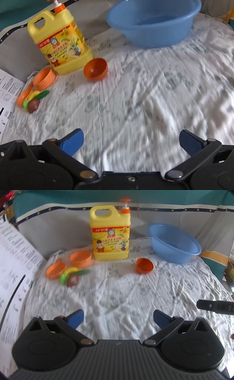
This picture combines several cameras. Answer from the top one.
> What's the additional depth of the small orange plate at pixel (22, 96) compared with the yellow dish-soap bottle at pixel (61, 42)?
Estimated 4.8 inches.
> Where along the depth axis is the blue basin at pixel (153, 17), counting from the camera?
Approximately 18.4 inches.
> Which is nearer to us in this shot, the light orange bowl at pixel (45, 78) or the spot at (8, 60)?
The light orange bowl at pixel (45, 78) is closer.
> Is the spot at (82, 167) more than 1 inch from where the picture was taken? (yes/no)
yes
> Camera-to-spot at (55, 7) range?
Close to 13.5 inches.
